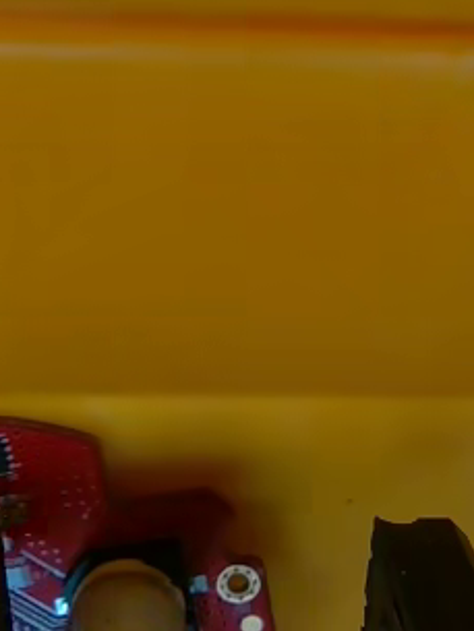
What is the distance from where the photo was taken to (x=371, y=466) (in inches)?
4.80

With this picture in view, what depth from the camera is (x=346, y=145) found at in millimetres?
99

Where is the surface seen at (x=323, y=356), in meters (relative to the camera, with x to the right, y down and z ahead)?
(0.011, 0.005, 0.112)

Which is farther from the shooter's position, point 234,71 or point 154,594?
point 154,594

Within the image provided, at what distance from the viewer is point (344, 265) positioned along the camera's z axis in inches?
4.16

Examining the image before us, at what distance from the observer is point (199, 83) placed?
0.094 meters

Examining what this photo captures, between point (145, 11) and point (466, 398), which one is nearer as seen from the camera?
point (145, 11)

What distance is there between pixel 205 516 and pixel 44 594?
2.7cm

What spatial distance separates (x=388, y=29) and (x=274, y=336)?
42 mm

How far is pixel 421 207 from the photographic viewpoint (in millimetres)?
103

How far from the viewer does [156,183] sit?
99mm

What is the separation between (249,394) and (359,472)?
0.069ft

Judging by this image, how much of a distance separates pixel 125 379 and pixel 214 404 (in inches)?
0.50

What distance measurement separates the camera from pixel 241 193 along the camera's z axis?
100mm

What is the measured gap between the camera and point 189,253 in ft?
0.338

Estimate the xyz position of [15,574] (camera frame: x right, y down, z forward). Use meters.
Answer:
(-0.032, 0.036, 0.122)

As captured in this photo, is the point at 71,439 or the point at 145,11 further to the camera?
the point at 71,439

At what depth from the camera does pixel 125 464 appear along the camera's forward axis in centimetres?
11.8

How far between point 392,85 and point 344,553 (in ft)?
0.232

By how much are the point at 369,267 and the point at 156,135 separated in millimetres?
32

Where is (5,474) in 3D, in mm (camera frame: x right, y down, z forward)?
(-32, 21, 115)
